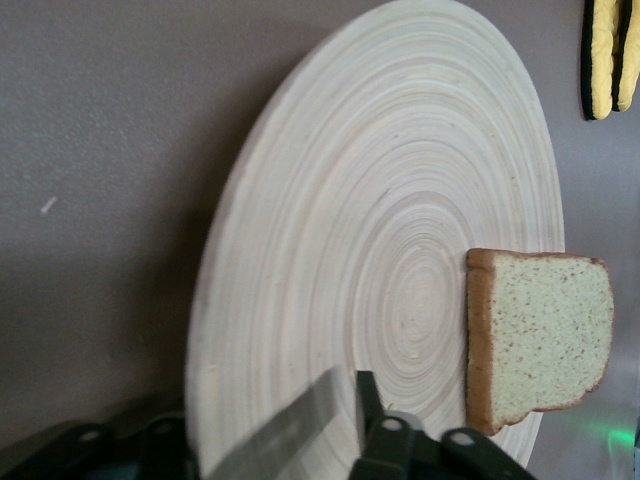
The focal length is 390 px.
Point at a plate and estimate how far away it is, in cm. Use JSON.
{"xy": [398, 154], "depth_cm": 18.6}
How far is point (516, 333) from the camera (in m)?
0.248
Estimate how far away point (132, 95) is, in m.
0.121
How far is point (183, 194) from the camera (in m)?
0.133
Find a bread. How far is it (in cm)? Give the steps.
Position in the image: (538, 307)
Opposite edges: (540, 253), (540, 410)
Size in pixels = 410 - 253 = 157 px
Physical size ≈ 10.5 cm
Distance = focal length * physical size / size in pixels = 390 * 10.5 / 157 = 26.1 cm
